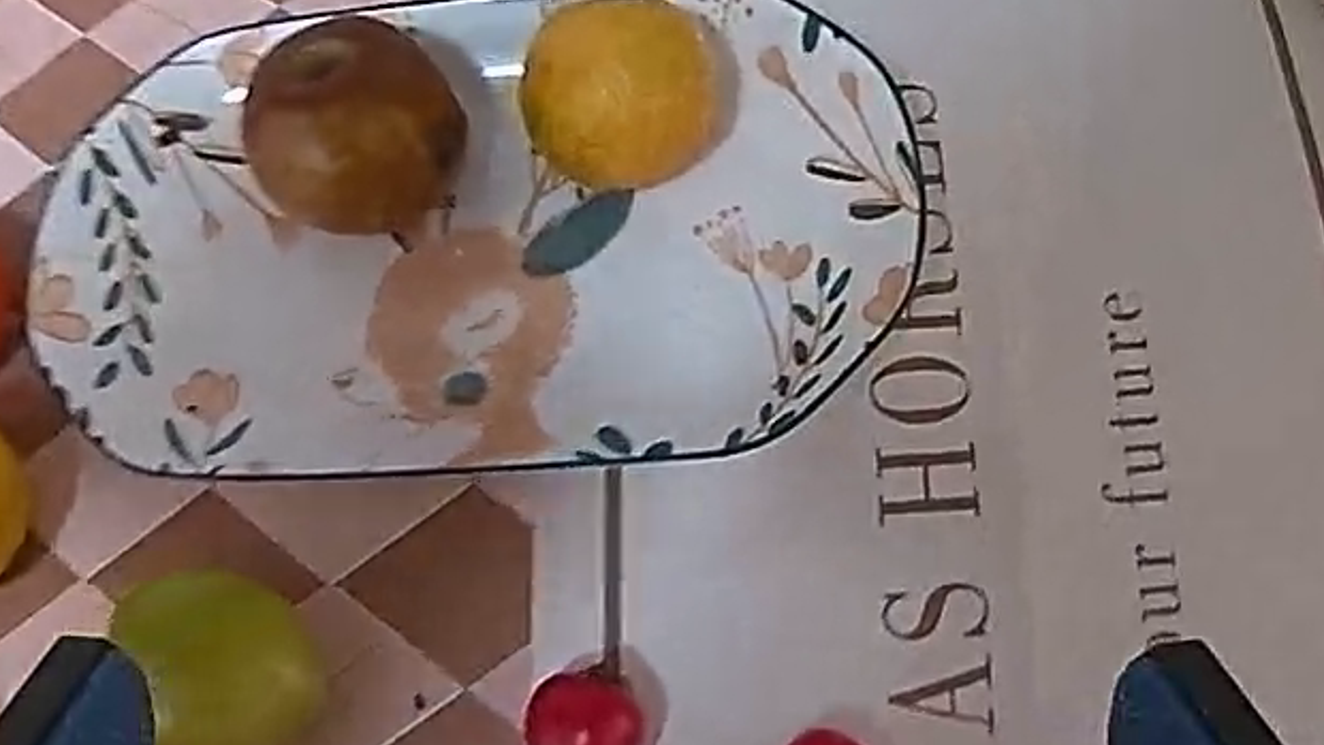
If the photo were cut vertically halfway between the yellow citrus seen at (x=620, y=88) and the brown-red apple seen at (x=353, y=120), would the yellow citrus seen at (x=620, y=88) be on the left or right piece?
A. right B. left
A. right
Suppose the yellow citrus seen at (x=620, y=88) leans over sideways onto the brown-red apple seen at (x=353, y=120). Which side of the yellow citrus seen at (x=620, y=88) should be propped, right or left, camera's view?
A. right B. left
B. left
